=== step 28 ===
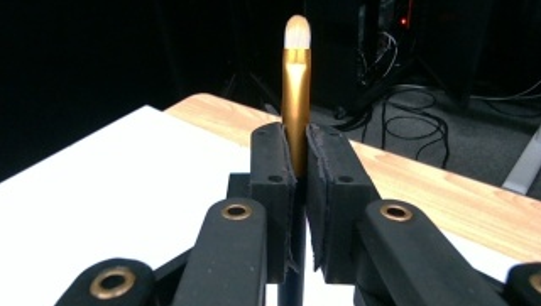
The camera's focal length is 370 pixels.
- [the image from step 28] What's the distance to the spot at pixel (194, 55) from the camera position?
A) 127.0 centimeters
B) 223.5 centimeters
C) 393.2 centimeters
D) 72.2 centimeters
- A
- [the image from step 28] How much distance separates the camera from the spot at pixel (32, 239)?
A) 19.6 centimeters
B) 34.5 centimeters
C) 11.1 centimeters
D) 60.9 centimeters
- B
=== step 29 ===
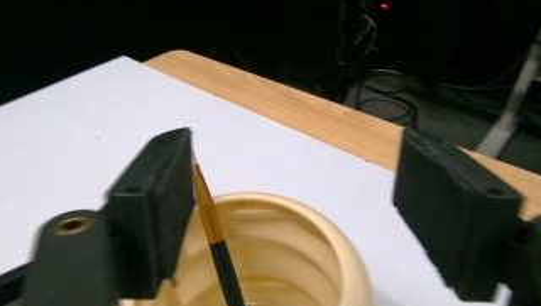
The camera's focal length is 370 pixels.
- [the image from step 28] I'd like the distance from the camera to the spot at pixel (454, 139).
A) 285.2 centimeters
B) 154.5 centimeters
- B
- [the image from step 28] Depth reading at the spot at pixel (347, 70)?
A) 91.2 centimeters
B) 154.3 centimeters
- B
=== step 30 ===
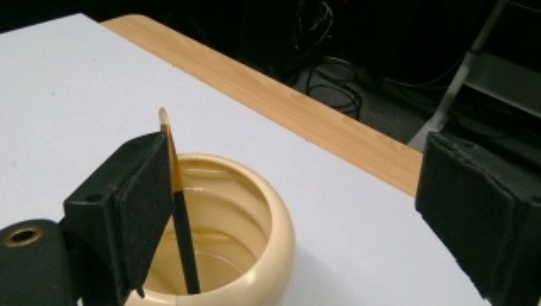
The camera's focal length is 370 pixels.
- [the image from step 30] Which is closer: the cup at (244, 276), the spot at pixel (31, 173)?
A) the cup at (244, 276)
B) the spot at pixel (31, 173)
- A
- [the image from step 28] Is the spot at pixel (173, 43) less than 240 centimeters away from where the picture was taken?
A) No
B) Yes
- B
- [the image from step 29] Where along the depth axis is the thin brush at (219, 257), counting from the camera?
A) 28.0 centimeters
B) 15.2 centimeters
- B
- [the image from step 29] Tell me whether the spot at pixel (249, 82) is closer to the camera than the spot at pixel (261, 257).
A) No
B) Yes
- A
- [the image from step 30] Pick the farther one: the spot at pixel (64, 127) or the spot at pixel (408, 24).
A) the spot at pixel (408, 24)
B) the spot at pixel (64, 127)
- A
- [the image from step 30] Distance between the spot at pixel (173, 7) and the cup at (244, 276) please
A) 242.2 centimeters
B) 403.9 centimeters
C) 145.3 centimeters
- C
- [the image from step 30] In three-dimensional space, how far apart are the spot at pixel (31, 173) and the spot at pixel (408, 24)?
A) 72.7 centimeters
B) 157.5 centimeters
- B
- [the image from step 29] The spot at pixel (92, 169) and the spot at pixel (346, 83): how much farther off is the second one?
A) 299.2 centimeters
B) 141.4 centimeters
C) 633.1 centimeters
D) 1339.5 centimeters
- B
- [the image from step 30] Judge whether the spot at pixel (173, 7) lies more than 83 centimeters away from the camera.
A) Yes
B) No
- A
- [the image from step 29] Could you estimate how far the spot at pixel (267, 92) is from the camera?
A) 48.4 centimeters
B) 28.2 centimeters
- A
